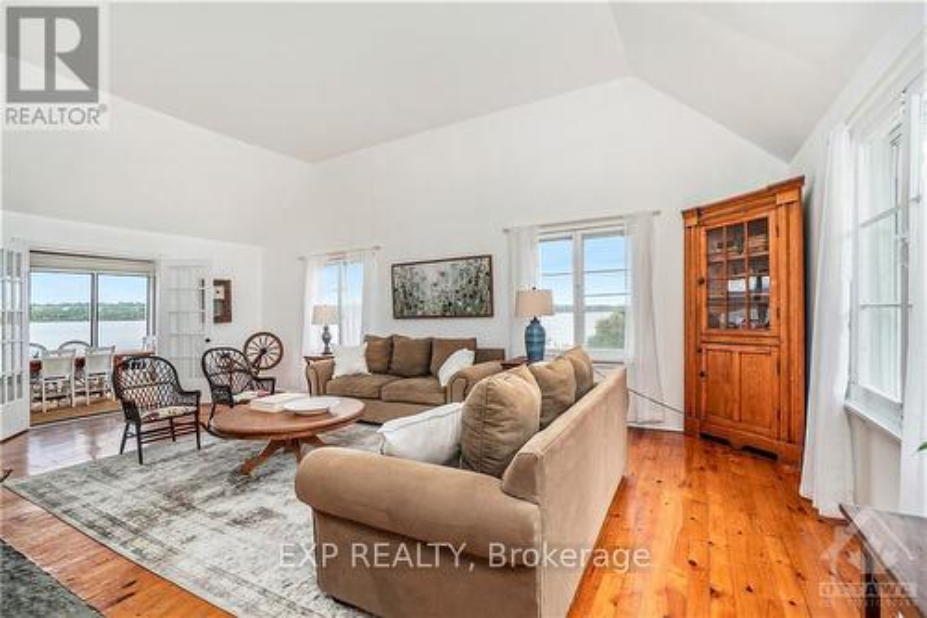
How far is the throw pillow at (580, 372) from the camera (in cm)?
256.6
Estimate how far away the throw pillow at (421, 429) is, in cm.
170.2
